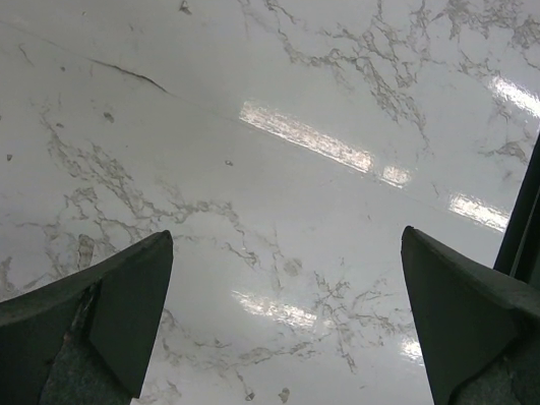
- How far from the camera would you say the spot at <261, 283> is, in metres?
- 0.279 m.
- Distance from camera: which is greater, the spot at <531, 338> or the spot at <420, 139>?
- The spot at <420, 139>.
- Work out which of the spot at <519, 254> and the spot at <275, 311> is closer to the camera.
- The spot at <275, 311>.
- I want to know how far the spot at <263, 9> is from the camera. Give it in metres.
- 0.265 m.
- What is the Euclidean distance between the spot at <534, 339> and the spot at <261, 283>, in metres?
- 0.221 m.
